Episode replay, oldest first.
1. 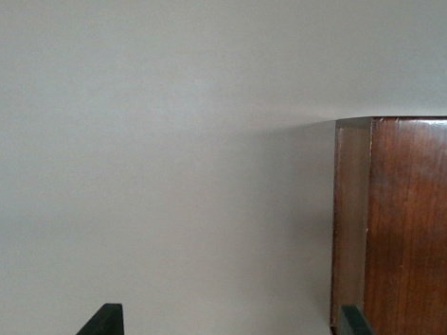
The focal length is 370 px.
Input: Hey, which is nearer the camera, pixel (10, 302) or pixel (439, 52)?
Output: pixel (439, 52)
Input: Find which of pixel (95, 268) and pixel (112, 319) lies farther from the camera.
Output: pixel (95, 268)
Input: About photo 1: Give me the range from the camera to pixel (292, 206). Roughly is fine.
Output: 0.58m
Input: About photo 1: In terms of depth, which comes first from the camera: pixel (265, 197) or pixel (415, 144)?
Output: pixel (415, 144)
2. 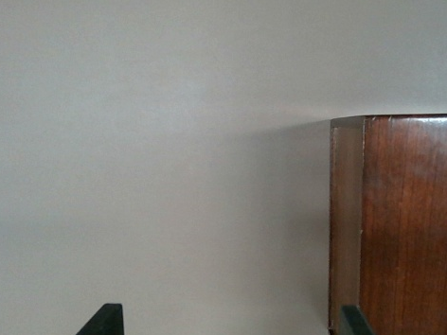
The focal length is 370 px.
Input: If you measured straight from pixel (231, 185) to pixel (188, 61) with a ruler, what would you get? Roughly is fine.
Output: 0.20m
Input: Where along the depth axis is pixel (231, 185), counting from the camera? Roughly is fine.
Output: 0.58m
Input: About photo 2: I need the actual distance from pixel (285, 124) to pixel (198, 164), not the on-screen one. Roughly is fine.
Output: 0.15m
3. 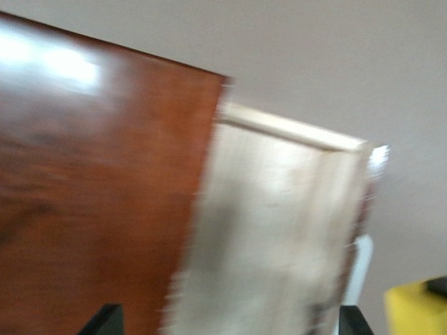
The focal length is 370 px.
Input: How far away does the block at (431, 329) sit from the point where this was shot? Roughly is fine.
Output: 0.23m
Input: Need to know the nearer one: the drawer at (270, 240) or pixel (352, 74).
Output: the drawer at (270, 240)
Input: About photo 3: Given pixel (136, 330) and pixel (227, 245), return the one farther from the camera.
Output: pixel (227, 245)
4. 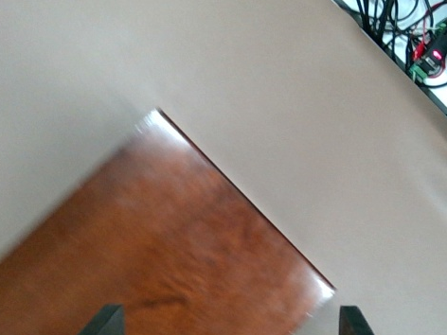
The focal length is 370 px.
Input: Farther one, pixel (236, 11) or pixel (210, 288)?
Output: pixel (236, 11)
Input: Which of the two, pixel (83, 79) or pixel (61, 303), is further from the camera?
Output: pixel (83, 79)
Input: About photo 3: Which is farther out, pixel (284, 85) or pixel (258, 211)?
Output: pixel (284, 85)
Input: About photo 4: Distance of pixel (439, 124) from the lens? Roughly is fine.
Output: 0.59m
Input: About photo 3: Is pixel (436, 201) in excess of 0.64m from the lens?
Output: no
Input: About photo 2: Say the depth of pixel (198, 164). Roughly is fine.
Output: 0.59m
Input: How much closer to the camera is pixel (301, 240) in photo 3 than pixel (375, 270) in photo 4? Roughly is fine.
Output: 0.21m
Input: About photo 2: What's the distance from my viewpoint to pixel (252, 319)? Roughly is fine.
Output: 0.60m
